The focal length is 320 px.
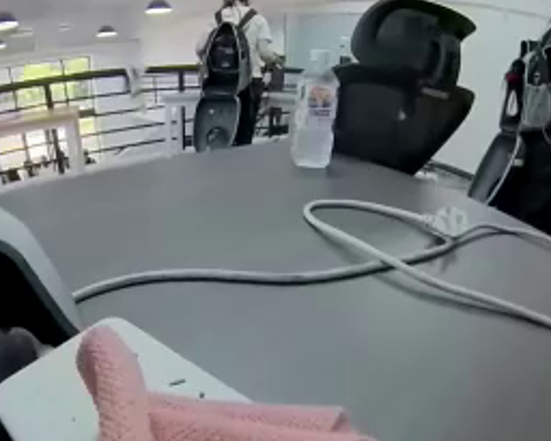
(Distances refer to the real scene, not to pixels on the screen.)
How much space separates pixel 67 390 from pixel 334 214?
370mm

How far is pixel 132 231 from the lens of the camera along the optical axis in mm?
321

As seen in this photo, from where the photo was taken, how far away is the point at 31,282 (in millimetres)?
134

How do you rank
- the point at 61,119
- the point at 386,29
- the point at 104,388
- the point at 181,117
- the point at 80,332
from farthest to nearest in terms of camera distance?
1. the point at 181,117
2. the point at 61,119
3. the point at 386,29
4. the point at 80,332
5. the point at 104,388

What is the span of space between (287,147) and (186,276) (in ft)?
1.96

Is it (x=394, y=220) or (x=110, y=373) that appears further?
(x=394, y=220)

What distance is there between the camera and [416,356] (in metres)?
0.22

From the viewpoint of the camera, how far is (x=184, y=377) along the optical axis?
0.13 meters

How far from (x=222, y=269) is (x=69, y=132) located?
184.1 cm

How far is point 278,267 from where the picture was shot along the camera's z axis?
11.46 inches

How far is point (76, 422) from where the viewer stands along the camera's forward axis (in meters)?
0.10

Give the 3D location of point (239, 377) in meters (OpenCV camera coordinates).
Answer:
(-0.015, 0.088, 0.173)

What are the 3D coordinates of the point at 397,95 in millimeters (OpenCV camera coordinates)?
(282, -278, 778)

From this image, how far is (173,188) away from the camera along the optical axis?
1.518 feet

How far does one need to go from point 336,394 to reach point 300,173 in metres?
0.45

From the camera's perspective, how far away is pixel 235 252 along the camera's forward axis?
1.001 feet

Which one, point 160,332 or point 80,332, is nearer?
point 80,332

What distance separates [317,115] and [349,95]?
8.00 inches

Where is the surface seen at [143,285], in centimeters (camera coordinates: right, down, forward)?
(-10.1, 4.9, 23.7)

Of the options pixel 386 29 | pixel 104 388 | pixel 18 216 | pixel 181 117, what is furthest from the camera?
pixel 181 117

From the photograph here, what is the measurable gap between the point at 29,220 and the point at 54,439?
0.33 metres

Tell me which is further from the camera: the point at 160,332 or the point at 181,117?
the point at 181,117

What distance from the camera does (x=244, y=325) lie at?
0.21 metres
